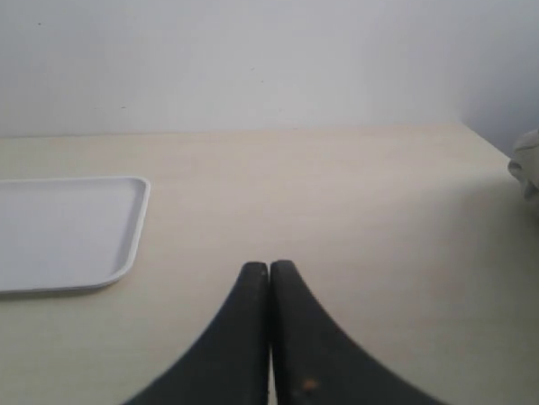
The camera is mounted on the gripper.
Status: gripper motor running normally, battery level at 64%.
### Should the TCP slide left or right to align with the tray seen at <48, 234>?
left

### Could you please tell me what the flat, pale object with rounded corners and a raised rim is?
It is a white tray.

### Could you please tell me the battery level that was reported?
64%

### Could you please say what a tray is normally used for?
Holding or carrying items

### How far does the TCP still need to travel forward to reach the level of the tray seen at <48, 234>?
about 12.0 in

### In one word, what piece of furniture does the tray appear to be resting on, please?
Table

